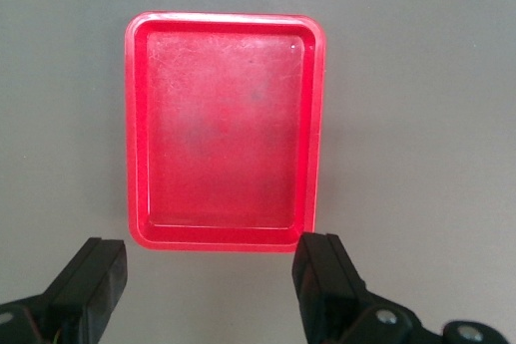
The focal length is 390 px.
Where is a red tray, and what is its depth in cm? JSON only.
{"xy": [223, 92], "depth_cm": 54.6}
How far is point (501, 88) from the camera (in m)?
0.54
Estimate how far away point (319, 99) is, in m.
0.52
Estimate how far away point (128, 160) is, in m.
0.53
